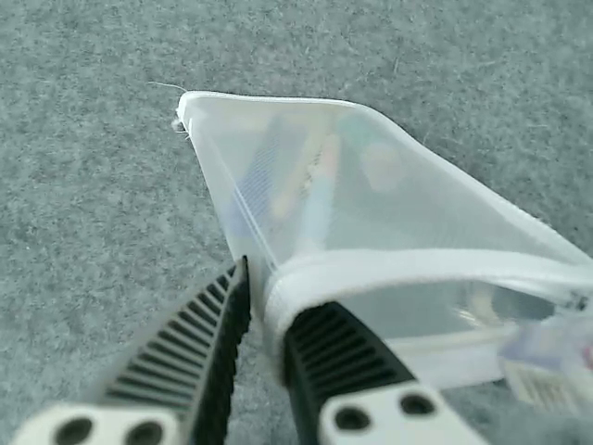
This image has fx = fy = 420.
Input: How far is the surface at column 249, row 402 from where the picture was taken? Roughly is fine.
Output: Around 25cm
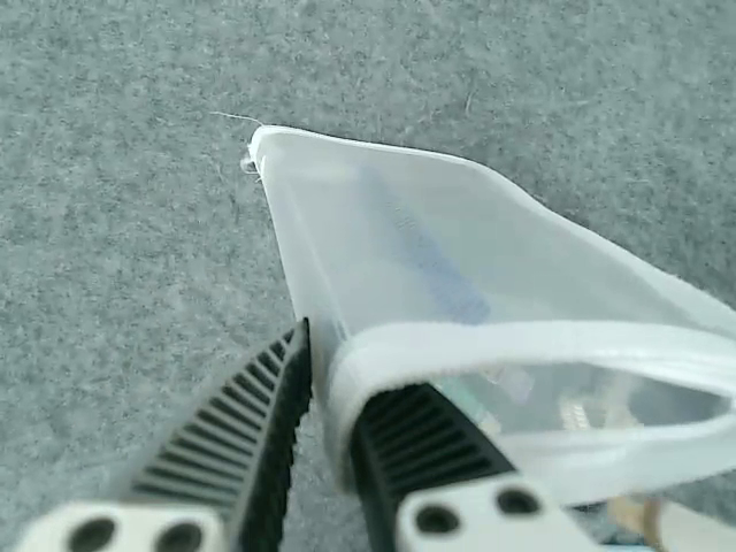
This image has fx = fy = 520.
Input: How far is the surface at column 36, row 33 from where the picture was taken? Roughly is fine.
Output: Around 27cm
